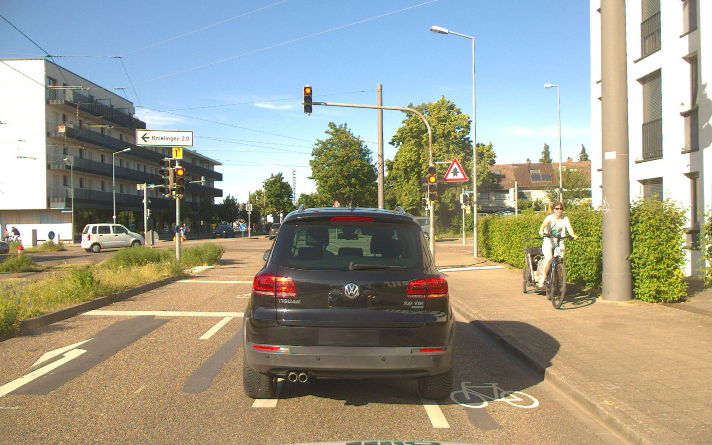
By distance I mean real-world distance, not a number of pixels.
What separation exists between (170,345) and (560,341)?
483 cm

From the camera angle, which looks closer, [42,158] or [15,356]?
[15,356]

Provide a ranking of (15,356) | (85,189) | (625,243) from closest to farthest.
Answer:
1. (15,356)
2. (625,243)
3. (85,189)

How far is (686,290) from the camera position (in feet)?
35.1

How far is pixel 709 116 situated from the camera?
14.3 meters

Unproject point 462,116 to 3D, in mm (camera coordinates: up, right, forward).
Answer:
(8070, 8311, 49533)

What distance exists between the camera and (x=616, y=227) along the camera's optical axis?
10765mm

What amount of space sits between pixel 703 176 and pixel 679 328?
8281mm

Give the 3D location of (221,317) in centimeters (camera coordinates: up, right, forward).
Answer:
(-154, -231, 984)

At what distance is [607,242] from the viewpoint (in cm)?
1090

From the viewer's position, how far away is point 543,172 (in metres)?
74.6

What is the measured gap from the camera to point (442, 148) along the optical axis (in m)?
49.6

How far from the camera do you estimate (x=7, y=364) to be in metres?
6.45

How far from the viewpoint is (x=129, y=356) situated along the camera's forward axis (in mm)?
6847

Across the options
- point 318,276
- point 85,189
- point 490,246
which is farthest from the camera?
point 85,189

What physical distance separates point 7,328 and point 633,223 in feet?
33.6

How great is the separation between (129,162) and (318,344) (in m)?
76.1

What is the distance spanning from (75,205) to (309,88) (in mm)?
44117

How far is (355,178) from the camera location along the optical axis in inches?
2628

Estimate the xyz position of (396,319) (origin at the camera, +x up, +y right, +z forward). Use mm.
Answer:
(-740, 269, 4598)

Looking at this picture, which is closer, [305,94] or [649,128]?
[649,128]

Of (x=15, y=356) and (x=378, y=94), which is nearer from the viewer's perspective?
(x=15, y=356)

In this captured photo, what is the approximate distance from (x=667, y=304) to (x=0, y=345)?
991 cm
